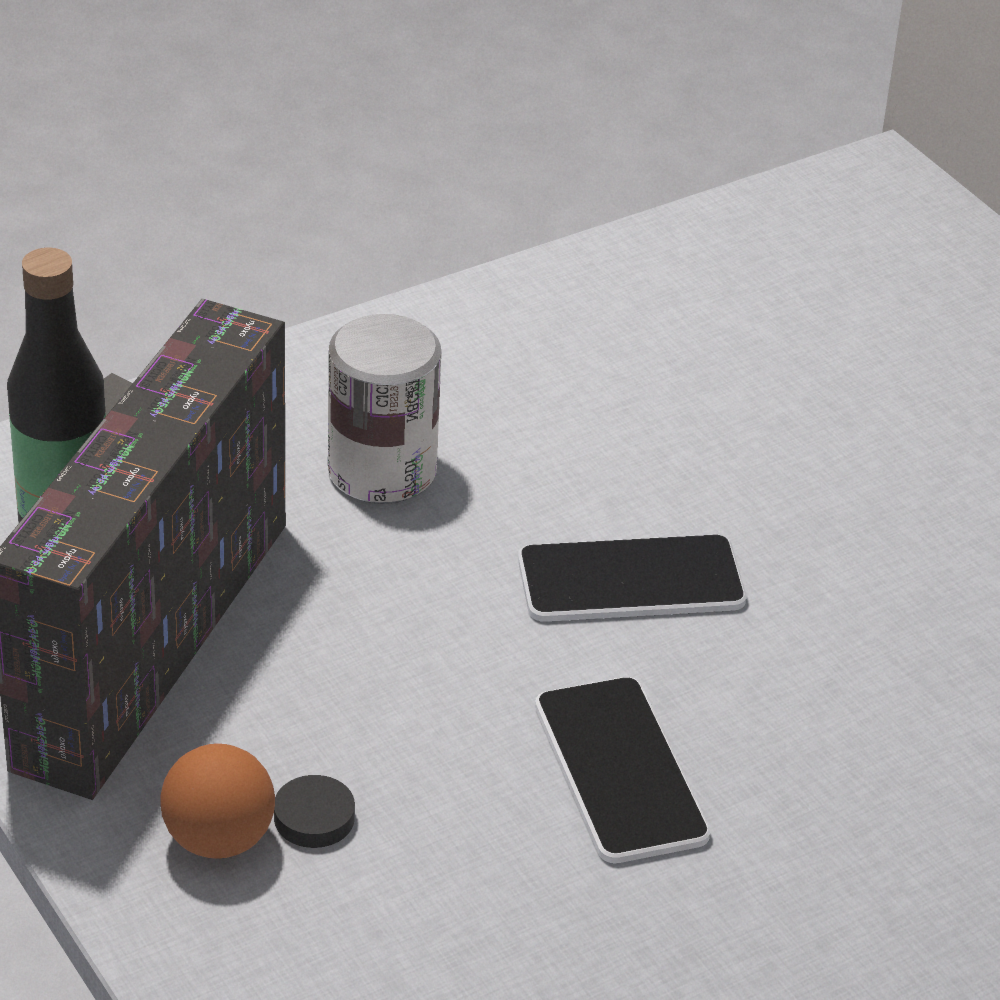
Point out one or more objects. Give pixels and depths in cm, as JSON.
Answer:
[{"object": "ball", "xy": [217, 801], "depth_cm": 167.1}, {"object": "phone", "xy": [621, 770], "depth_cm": 177.2}]

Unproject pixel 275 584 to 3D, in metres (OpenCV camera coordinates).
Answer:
(-0.146, 0.055, 1.897)

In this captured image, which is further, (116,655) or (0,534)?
(0,534)

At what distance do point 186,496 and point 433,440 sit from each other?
248mm

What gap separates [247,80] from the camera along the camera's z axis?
12.216 feet

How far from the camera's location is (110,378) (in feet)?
6.440

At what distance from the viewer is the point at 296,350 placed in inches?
82.10

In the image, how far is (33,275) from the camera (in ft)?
5.757

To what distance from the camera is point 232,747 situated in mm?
1699

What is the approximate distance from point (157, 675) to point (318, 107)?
198.8cm

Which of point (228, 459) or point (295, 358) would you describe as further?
point (295, 358)

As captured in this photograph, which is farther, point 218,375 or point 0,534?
point 0,534

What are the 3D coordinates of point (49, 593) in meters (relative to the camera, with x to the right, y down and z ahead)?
(-0.254, 0.053, 1.645)

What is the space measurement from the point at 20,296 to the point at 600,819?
5.840 feet

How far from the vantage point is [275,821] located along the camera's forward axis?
173.3 centimetres

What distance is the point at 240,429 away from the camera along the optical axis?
1.807 metres

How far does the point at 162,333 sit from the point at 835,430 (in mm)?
1422

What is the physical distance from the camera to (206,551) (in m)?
1.810
